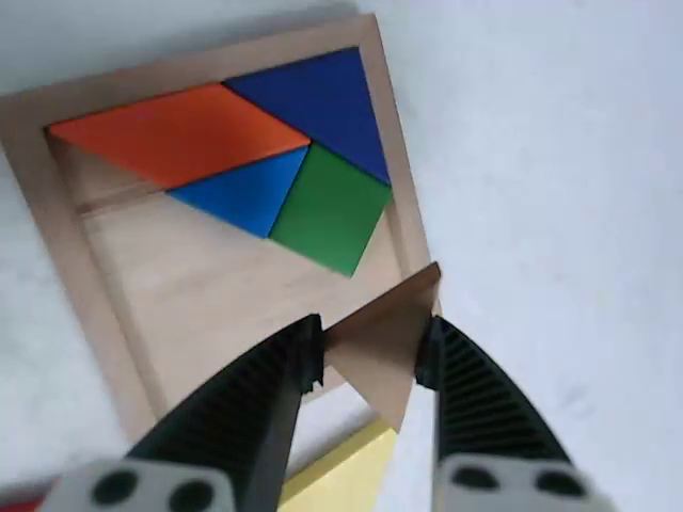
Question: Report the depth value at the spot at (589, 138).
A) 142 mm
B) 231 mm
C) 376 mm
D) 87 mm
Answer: B

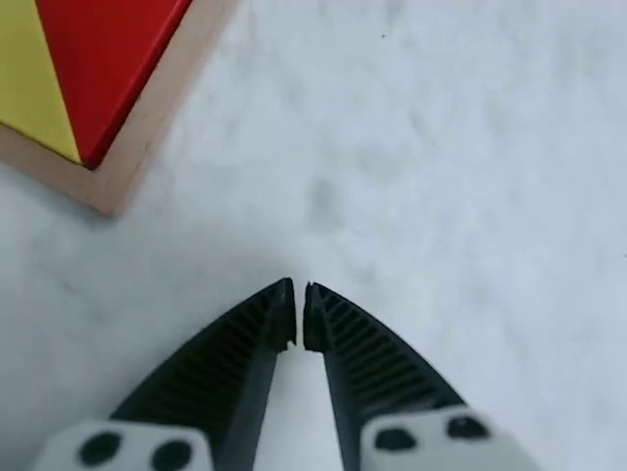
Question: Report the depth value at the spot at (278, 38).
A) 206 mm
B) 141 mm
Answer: B

